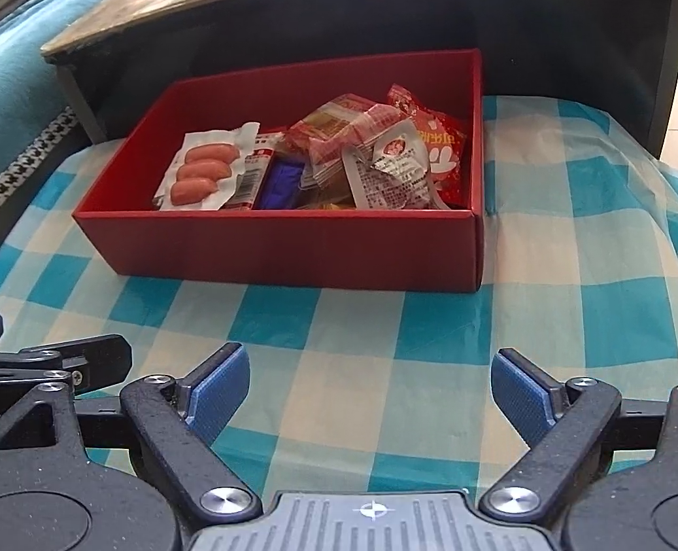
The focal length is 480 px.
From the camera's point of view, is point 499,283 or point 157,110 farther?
point 157,110

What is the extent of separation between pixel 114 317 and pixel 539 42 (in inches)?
16.17

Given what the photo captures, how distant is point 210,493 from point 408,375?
0.218 metres

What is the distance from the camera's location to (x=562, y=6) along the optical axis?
32.3 cm

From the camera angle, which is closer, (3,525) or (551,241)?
(3,525)

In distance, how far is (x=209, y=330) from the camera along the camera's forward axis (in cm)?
32.0

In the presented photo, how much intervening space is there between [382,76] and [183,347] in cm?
26.1

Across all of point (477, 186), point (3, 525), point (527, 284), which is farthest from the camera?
point (527, 284)

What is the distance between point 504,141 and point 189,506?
366mm

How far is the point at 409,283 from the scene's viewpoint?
29.6 cm

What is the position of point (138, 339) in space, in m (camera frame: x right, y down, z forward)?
(-0.143, 0.047, 0.327)

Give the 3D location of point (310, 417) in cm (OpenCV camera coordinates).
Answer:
(-1.6, 8.0, 26.6)

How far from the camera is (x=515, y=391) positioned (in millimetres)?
109

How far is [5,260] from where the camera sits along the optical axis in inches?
16.45

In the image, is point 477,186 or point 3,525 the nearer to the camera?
point 3,525

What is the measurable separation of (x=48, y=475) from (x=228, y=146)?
0.305 metres

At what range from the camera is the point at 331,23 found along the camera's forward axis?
1.217 feet

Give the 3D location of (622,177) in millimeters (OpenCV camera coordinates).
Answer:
(205, -69, 306)

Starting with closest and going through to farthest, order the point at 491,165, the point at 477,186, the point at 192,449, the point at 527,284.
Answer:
the point at 192,449
the point at 477,186
the point at 527,284
the point at 491,165

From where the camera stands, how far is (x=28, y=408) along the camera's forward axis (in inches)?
2.95

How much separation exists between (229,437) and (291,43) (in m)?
0.324

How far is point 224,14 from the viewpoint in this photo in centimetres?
37.2

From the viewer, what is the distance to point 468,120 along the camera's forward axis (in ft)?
1.255
